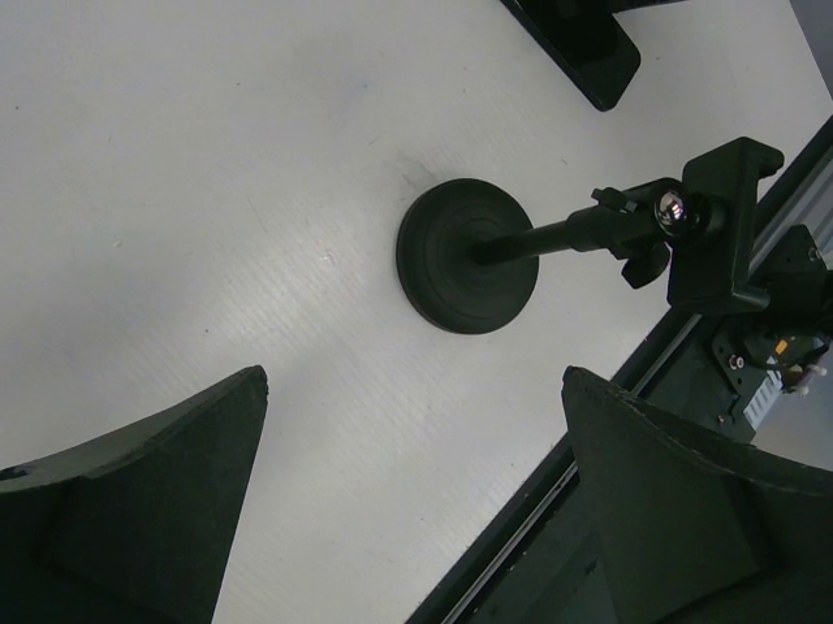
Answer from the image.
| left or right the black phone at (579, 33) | right |
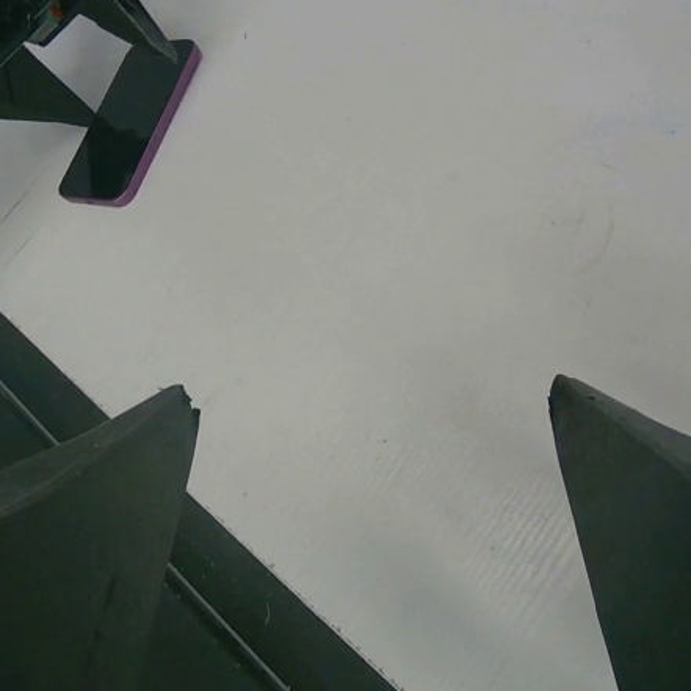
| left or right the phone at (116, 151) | left |
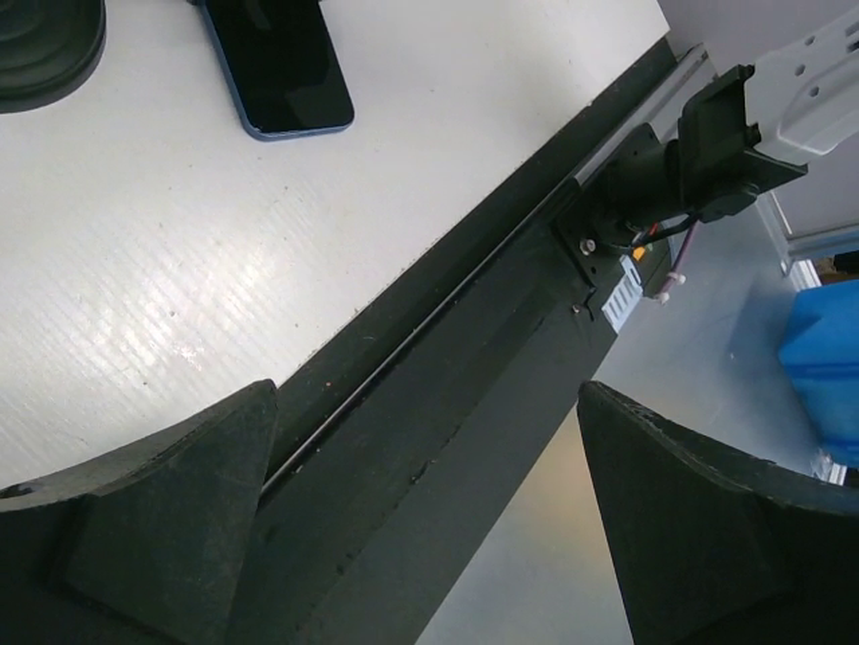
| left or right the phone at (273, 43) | left |
